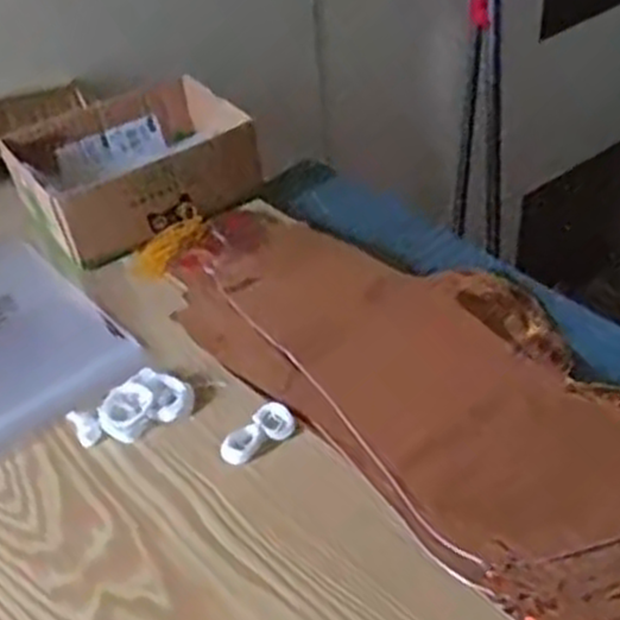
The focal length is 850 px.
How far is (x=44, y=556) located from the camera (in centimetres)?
50.4

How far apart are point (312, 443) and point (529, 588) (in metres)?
0.166

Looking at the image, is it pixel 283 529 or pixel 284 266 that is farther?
pixel 284 266

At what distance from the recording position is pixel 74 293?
27.45 inches

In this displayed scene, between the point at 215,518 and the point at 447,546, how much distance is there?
0.465 ft

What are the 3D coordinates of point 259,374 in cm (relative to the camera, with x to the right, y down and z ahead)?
(-3.5, 4.6, 60.4)

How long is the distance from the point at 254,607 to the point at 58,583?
116 millimetres

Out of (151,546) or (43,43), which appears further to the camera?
(43,43)

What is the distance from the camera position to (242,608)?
467 mm

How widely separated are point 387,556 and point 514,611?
0.078 meters

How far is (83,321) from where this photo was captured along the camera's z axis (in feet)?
2.194

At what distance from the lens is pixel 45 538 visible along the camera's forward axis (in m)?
0.514

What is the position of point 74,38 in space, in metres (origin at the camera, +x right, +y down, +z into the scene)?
(-0.210, -0.241, 0.800)

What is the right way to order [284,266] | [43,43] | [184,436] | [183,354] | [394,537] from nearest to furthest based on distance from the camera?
[394,537] → [184,436] → [183,354] → [284,266] → [43,43]

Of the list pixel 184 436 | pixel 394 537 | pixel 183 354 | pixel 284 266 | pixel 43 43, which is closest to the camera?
pixel 394 537

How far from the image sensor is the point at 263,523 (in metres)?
0.513

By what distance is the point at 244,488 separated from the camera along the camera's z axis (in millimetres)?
533

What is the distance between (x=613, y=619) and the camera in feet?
1.439

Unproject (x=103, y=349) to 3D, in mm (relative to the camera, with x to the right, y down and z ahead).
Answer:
(-153, 30, 643)

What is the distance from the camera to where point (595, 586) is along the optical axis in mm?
451

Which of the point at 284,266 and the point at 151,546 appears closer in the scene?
the point at 151,546

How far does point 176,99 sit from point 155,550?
470mm

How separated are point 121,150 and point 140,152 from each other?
18 millimetres
